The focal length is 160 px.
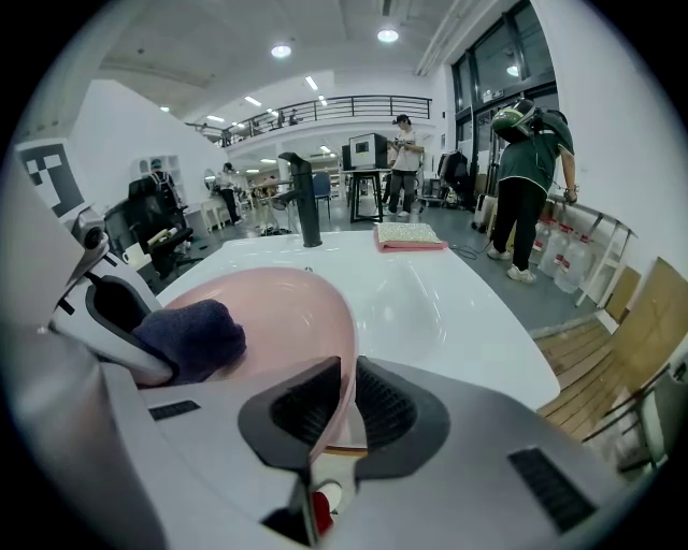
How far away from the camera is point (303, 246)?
372 millimetres

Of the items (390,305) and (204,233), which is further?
(204,233)

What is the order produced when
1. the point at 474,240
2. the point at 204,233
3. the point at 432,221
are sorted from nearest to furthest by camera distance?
the point at 474,240
the point at 432,221
the point at 204,233

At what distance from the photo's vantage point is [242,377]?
0.130 metres

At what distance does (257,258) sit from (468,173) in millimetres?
4846

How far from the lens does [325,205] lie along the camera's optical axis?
128.67 inches

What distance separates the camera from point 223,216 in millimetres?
3393

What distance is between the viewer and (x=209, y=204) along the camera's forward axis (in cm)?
299.9

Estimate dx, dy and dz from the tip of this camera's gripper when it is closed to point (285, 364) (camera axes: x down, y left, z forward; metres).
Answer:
(0.028, 0.052, 0.031)

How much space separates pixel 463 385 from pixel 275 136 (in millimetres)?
6391

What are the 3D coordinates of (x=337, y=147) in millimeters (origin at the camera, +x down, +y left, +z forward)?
(-3971, 331, 4137)

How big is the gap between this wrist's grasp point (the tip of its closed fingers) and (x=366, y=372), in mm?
26

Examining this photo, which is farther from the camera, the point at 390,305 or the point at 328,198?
the point at 328,198

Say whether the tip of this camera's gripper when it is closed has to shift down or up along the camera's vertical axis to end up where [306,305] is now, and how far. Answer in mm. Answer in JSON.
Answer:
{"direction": "up", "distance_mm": 25}

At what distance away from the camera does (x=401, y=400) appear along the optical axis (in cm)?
6.2

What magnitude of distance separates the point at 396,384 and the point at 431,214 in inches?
142.70

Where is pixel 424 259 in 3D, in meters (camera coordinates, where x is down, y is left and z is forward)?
(-0.036, -0.143, 0.288)

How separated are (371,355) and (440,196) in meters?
4.948

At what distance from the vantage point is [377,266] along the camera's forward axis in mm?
284

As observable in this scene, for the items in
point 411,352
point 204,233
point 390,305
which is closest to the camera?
point 411,352

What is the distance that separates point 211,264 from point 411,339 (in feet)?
1.541

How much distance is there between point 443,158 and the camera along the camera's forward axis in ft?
10.990

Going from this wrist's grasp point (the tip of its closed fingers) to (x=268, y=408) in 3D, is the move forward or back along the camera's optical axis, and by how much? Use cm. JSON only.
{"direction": "back", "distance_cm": 5.5}

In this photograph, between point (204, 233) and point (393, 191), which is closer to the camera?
point (393, 191)

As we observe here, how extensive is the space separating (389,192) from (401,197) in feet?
1.199

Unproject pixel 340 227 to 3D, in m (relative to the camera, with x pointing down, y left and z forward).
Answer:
(-0.774, 0.116, 2.374)

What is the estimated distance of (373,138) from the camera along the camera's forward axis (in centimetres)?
170.8
